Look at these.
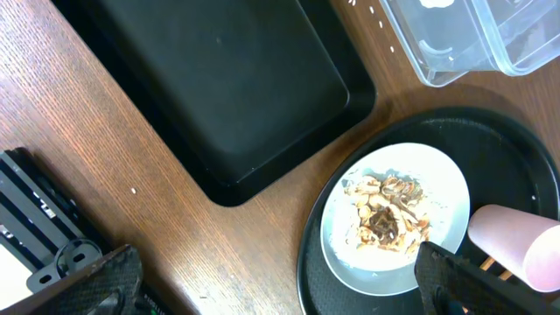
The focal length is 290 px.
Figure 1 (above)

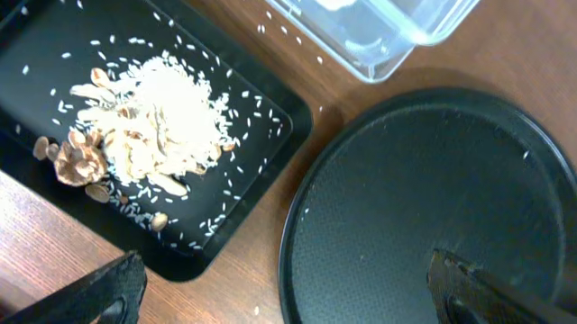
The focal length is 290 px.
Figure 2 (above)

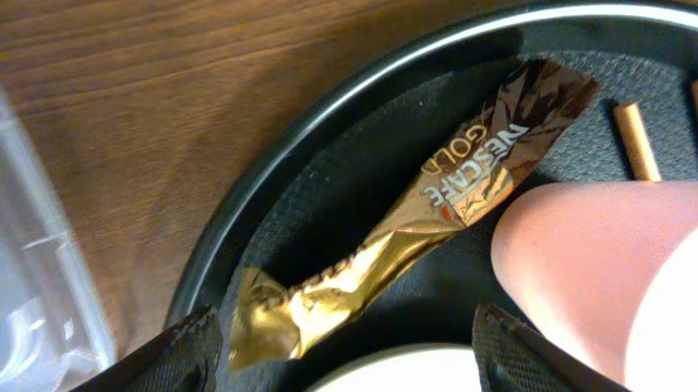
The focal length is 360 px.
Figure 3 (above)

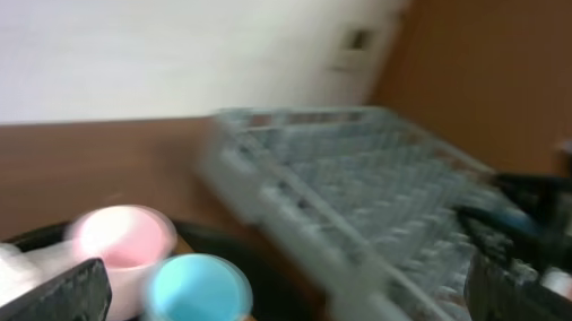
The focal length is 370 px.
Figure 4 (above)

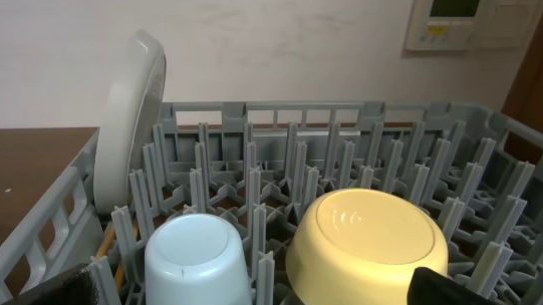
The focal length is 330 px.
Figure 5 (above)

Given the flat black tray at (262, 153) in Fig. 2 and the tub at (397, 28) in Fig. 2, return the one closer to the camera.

tub

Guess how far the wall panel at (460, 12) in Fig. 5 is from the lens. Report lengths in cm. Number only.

61.5

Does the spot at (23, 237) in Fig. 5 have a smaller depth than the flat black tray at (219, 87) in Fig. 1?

yes

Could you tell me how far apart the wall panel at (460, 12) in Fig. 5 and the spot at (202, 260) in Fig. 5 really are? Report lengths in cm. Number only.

65.8

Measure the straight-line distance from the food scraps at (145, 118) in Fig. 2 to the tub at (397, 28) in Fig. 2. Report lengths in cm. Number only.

22.3

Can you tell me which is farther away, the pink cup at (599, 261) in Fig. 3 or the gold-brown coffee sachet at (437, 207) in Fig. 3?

gold-brown coffee sachet

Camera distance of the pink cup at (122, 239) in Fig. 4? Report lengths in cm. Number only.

34.4

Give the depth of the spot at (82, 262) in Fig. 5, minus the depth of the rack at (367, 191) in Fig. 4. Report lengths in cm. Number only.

-43.6

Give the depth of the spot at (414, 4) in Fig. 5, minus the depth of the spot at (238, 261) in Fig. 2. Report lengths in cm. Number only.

30.8

